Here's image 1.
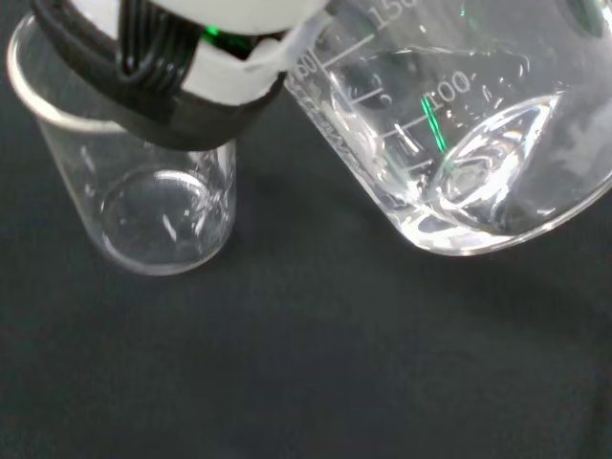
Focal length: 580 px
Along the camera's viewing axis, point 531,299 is 26.3 centimeters out.
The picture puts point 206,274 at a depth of 25.1 centimeters.
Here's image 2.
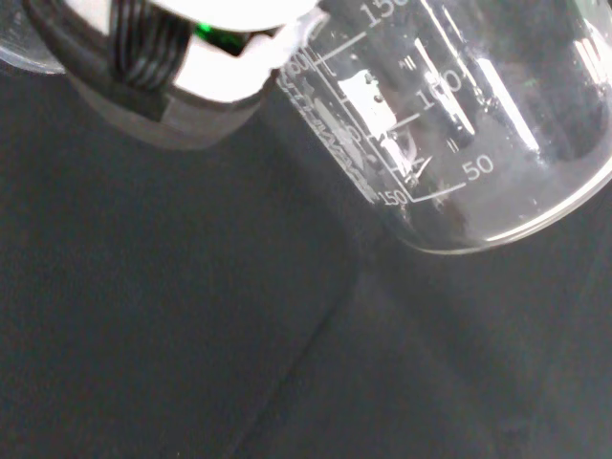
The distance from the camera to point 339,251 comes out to 32.1 centimeters.
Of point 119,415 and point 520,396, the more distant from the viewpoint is point 520,396.
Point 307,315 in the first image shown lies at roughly 24.7 centimeters from the camera.
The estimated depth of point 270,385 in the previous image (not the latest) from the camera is 23.0 centimeters.
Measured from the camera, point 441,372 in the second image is 37.9 centimeters away.
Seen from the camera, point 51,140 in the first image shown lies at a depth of 18.8 centimeters.
